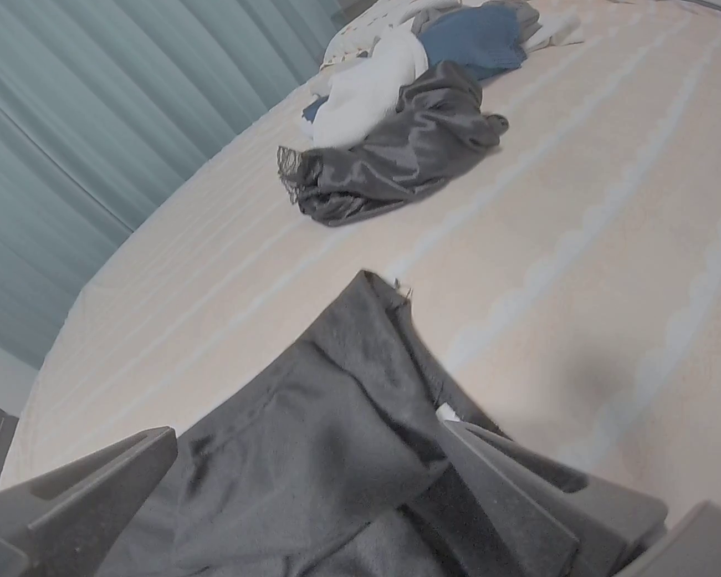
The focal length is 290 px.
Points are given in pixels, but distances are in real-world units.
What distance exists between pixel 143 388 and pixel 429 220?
0.348 m

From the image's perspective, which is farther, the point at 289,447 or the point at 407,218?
the point at 407,218

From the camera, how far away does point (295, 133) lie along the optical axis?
0.542 m

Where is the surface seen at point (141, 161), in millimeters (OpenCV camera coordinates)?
(-1013, -620, 1033)

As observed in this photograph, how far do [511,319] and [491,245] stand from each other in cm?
5.5

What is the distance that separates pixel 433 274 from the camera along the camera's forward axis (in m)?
0.194

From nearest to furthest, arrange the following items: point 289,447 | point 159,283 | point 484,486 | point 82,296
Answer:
point 484,486 → point 289,447 → point 159,283 → point 82,296

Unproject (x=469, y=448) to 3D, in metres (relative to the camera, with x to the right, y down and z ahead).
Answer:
(0.034, 0.046, 0.078)

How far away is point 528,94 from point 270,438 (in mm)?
408

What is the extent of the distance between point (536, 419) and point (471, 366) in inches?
1.64

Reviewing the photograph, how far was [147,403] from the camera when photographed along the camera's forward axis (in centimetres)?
24.1

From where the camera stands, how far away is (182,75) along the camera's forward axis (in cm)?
91.8

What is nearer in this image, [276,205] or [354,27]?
[276,205]

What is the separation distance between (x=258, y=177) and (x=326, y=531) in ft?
1.722

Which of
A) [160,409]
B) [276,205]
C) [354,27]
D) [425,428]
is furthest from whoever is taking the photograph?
[354,27]

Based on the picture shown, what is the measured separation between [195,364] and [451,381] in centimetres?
23.0

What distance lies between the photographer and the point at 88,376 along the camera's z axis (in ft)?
1.200

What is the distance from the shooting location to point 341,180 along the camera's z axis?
0.253 metres

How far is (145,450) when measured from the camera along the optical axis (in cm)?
6.0

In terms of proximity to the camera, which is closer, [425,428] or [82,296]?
[425,428]

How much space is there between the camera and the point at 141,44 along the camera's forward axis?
0.750 m

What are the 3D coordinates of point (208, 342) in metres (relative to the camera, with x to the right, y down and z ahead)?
(-0.150, 0.055, 0.256)

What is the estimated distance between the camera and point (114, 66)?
742mm
